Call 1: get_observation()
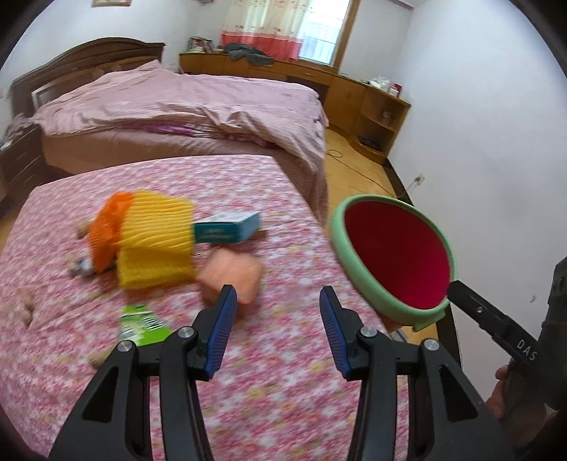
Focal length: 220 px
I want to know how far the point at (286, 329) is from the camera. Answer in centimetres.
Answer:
19.8
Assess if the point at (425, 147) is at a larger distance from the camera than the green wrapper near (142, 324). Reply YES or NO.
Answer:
YES.
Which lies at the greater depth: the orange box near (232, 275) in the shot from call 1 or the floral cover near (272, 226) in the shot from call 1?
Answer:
floral cover
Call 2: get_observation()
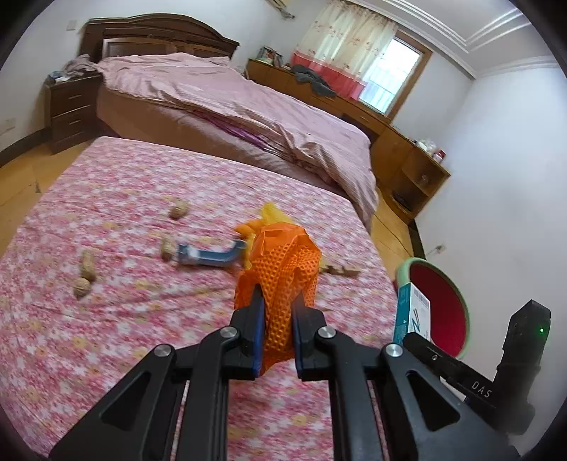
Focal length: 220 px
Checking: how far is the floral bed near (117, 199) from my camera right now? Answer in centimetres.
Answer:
22.2
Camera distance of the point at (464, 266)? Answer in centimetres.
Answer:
108.2
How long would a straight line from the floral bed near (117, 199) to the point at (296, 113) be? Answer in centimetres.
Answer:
140.8
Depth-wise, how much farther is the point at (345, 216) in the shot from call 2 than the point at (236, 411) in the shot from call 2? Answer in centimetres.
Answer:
30.1
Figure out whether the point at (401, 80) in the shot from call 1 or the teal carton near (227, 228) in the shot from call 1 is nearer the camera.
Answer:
teal carton near (227, 228) in the shot from call 1
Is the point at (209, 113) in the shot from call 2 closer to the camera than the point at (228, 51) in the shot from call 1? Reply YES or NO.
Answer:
YES.
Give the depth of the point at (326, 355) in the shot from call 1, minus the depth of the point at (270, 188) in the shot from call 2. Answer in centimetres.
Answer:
-19.5
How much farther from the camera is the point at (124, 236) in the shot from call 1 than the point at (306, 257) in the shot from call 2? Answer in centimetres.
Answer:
3.9
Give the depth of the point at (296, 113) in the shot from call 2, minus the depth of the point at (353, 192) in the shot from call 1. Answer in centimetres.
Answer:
-25.2
